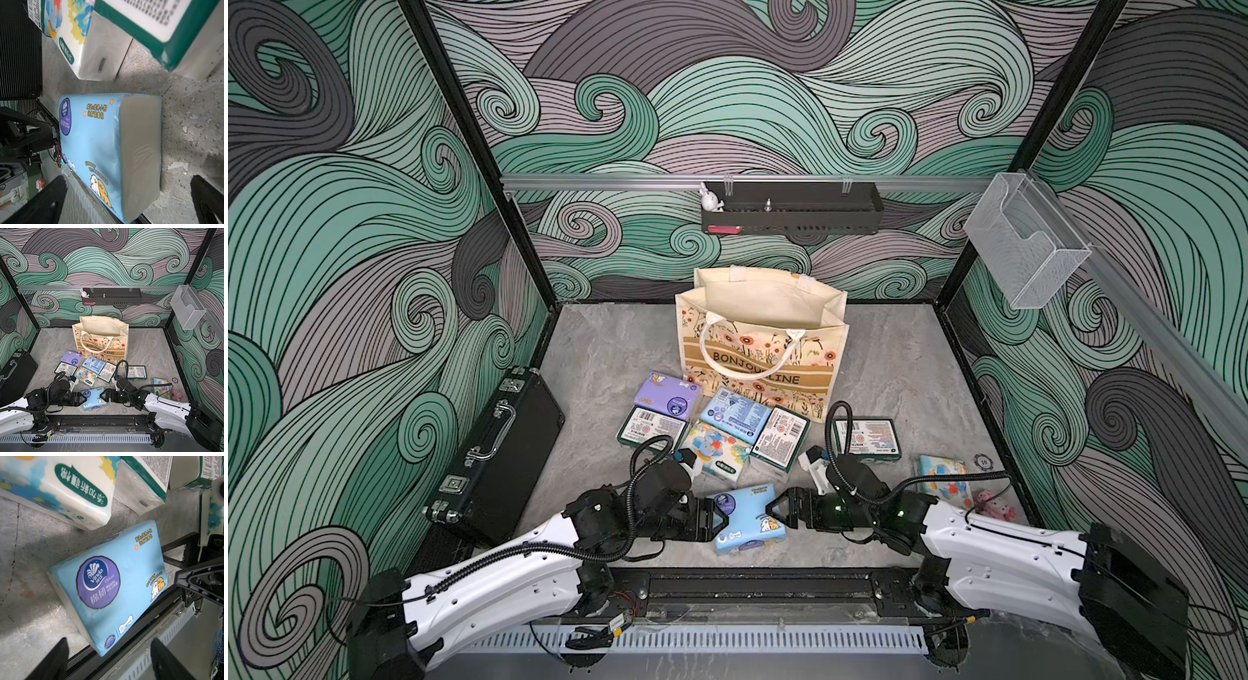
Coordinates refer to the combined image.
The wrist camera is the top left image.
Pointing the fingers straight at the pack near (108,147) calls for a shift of 1.5 centimeters to the left and 1.7 centimeters up.
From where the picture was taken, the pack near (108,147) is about 10.3 centimeters away.
